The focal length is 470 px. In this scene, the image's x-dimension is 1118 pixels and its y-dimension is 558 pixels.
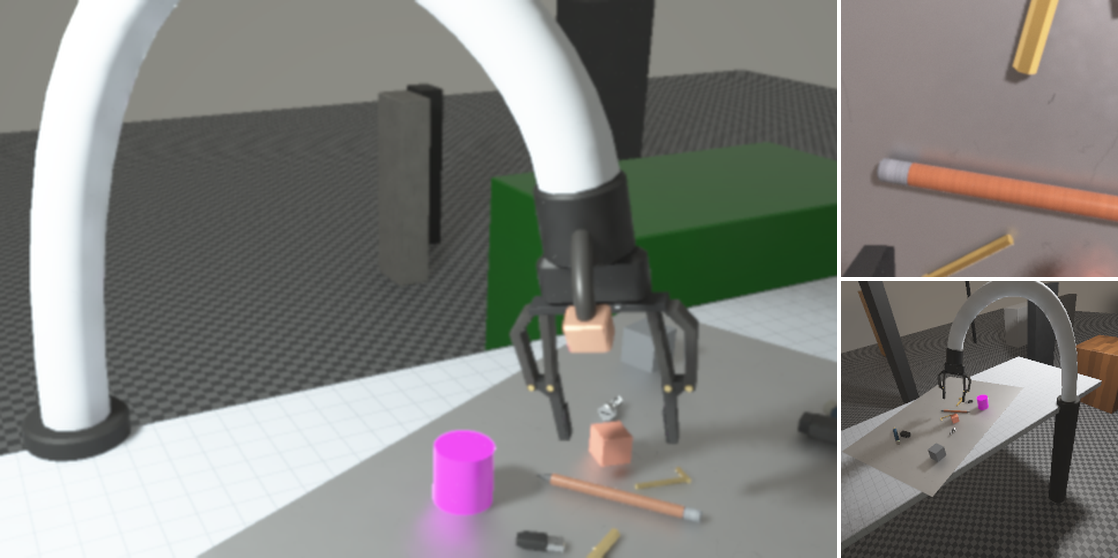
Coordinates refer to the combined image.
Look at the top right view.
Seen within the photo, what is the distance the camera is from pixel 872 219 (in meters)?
0.208

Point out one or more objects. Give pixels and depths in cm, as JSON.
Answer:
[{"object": "pen", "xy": [1043, 196], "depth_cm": 17.6}, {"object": "hex key", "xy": [960, 266], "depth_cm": 20.1}]

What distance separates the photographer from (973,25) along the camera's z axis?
6.68 inches

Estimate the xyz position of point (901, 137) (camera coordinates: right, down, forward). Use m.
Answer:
(-0.032, 0.000, 0.191)

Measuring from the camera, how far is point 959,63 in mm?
176

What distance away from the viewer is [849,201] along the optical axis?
0.681ft

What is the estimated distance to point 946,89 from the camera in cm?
18.0

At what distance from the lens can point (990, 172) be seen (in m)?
0.188

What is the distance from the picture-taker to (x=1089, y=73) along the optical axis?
0.544 feet

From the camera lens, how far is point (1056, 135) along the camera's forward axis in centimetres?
17.6
